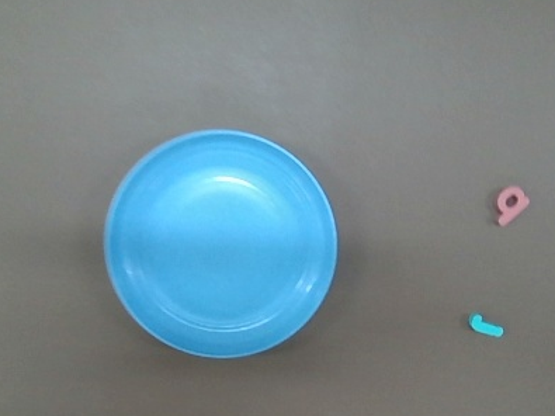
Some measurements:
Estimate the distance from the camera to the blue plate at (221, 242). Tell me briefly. 0.482 metres from the camera.
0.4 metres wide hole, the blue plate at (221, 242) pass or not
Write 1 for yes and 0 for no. 1
